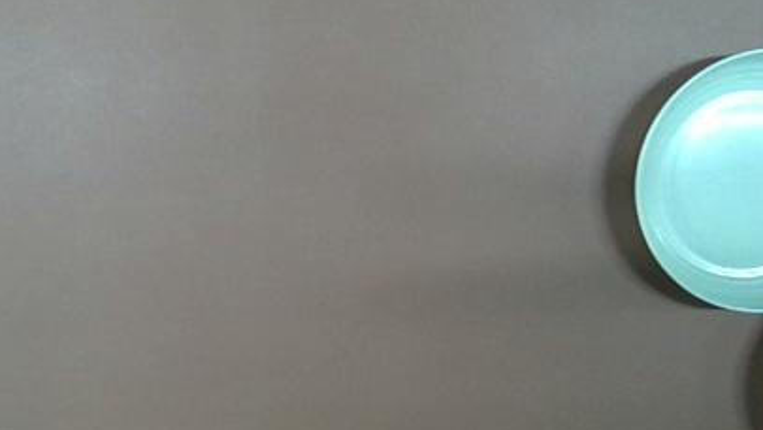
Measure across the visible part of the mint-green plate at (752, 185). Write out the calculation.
True size ≈ 19.6 cm
Edges: (753, 51), (753, 310)
Size in pixels = 310 - 51 = 259 px
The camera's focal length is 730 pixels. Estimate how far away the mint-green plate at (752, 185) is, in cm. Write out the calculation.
Depth = focal length · true size / size in pixels = 730 · 19.6 / 259 = 55.2 cm
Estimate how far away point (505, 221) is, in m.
0.57
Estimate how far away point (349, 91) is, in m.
0.56
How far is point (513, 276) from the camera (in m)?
0.58
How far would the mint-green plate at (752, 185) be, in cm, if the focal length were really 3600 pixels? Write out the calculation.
Depth = focal length · true size / size in pixels = 3600 · 19.6 / 259 = 272.4 cm
